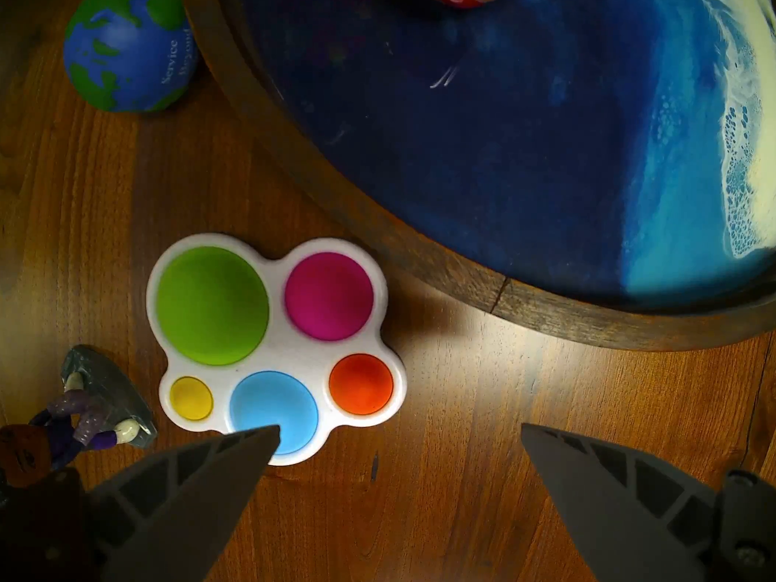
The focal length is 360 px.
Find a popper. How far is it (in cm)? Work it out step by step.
Pixel: (272, 344)
Edge pixels: (263, 256), (294, 463)
Size in pixels = sqrt((294 - 263)^2 + (463 - 256)^2) = 209 px
Physical size ≈ 11.1 cm
Distance from the camera = focal length * physical size / size in pixels = 360 * 11.1 / 209 = 19.1 cm
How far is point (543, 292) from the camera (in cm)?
13.1
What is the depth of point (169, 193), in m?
0.170
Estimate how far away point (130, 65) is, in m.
0.112
